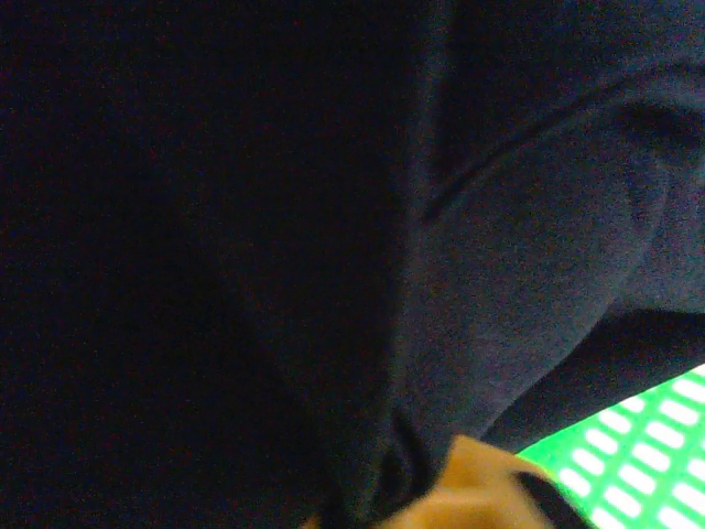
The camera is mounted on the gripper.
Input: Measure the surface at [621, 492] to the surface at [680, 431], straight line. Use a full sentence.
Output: The straight-line distance between the surface at [621, 492] and the surface at [680, 431] is 34 millimeters.
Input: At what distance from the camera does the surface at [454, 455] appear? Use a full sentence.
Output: In camera coordinates, the surface at [454, 455] has a depth of 70 millimeters.
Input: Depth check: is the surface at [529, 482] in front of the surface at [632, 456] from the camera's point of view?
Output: yes
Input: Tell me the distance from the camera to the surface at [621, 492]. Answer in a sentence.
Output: The distance from the camera to the surface at [621, 492] comes out to 164 millimeters.
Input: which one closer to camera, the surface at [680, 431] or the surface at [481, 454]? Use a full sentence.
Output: Of the surface at [680, 431] and the surface at [481, 454], the camera is closer to the surface at [481, 454].
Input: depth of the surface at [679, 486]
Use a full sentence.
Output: The surface at [679, 486] lies at roughly 172 millimeters from the camera.
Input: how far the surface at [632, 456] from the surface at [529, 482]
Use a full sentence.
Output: The surface at [632, 456] and the surface at [529, 482] are 138 millimeters apart.
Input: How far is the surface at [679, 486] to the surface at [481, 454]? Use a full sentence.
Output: The 3D distance between the surface at [679, 486] and the surface at [481, 454] comes to 162 millimeters.
